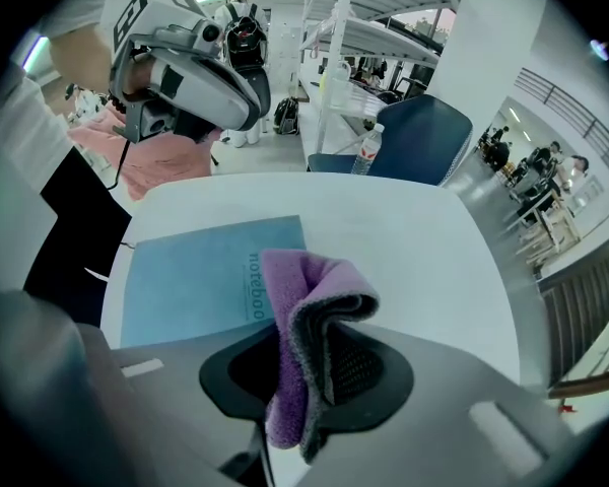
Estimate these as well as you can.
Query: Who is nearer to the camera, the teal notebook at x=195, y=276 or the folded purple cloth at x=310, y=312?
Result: Pretty sure it's the folded purple cloth.
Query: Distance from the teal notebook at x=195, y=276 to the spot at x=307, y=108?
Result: Around 252.2 cm, point to point.
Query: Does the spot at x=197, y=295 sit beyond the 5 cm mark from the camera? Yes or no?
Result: Yes
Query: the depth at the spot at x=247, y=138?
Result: The depth is 143.7 cm.
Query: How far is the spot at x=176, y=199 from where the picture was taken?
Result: Approximately 17.9 cm.
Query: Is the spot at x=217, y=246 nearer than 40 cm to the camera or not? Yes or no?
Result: Yes
